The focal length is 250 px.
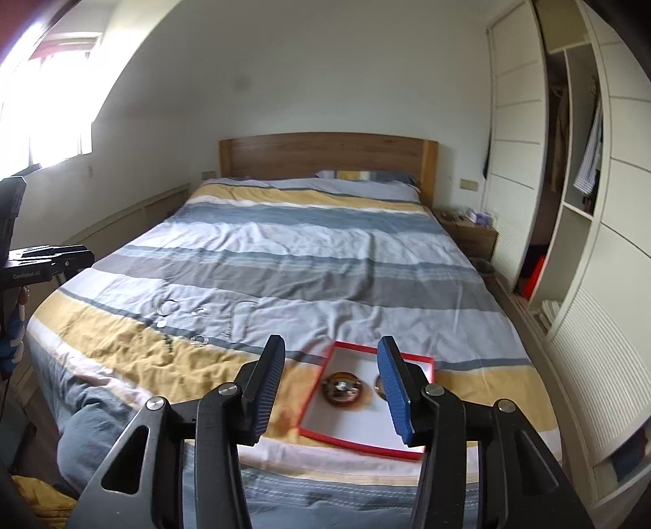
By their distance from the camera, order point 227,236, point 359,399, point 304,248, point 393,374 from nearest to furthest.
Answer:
point 393,374 → point 359,399 → point 304,248 → point 227,236

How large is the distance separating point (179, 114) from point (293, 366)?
255.8 centimetres

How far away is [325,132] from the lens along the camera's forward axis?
1.750 metres

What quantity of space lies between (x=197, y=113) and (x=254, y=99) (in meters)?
0.619

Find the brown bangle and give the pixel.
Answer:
(344, 391)

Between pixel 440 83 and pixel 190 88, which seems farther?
pixel 190 88

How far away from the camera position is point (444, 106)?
151.7 cm

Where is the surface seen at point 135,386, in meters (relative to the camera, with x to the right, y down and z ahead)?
(-0.413, 0.231, 0.372)

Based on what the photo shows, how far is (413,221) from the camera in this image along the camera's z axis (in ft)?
4.169

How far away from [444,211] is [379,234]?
109.2 cm

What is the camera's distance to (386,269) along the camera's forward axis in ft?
2.663

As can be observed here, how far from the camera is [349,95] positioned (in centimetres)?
160.8

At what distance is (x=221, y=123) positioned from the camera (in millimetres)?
1810

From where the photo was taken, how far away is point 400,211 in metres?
1.423

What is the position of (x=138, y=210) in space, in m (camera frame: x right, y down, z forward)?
(-1.570, -0.547, 1.558)

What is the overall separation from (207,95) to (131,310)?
216.1 cm

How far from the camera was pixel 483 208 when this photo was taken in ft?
5.964

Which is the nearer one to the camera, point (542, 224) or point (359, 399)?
point (359, 399)
